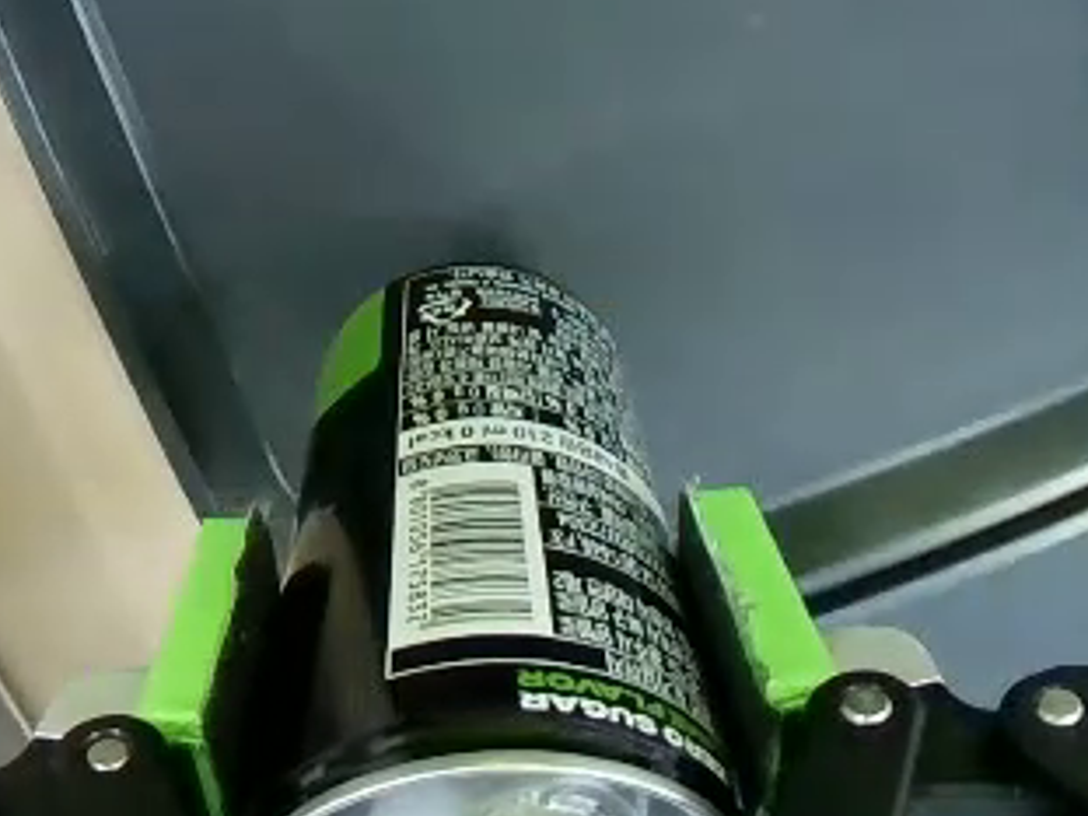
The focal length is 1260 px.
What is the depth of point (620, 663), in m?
0.11
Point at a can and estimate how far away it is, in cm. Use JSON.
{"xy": [491, 793], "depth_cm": 9.6}
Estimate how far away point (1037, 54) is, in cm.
21.8
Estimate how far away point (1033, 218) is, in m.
0.23
